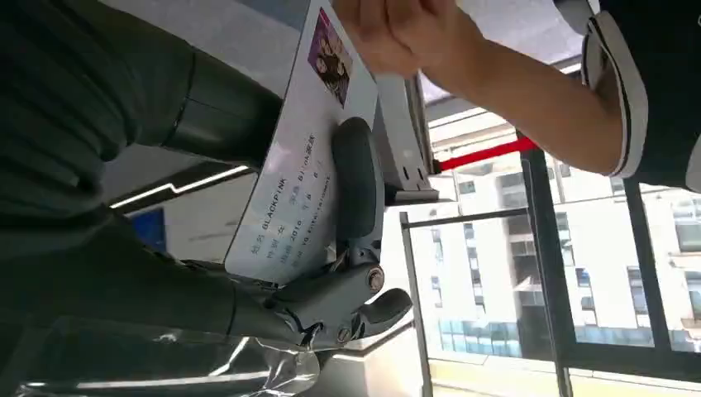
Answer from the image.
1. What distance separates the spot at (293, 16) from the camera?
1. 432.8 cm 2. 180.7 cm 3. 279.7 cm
2.
